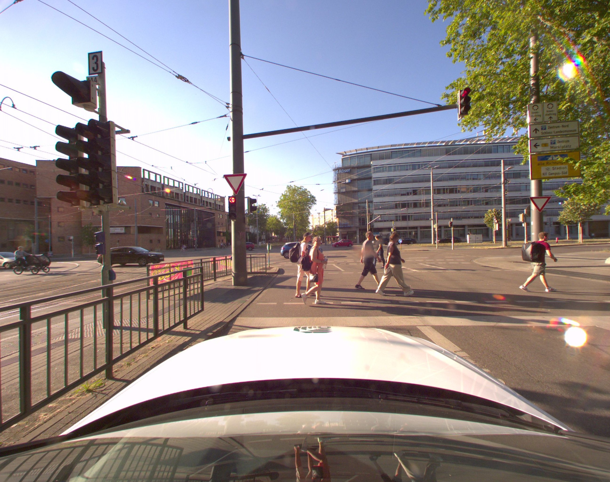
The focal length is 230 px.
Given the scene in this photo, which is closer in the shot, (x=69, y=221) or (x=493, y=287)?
(x=493, y=287)

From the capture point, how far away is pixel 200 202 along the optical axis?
76966 millimetres

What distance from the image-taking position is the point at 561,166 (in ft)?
34.6

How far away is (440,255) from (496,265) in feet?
23.2

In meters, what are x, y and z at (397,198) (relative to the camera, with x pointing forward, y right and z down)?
(59.52, 23.03, -10.72)

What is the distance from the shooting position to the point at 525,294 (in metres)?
6.19

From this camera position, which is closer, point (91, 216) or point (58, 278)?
point (58, 278)

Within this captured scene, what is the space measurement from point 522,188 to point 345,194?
44110 millimetres

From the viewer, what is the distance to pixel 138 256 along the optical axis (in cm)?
1789

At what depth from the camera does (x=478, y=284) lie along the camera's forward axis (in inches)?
300

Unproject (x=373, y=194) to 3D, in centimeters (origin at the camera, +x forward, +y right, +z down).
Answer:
(6100, 1717, -1178)

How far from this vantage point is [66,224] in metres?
51.7

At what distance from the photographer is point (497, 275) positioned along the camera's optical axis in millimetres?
9155

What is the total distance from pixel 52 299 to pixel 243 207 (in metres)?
6.55

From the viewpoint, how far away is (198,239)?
70495 millimetres

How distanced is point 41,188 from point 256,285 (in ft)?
240

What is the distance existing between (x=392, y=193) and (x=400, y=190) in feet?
7.19

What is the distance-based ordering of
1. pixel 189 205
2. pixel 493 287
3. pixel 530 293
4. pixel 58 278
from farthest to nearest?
pixel 189 205 > pixel 58 278 > pixel 493 287 > pixel 530 293

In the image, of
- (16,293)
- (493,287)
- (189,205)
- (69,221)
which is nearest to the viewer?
(493,287)

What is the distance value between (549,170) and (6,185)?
285 feet

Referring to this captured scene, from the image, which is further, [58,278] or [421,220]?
[421,220]

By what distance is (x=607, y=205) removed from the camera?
32.2ft

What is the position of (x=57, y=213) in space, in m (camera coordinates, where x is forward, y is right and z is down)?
(51.29, -56.55, -5.78)
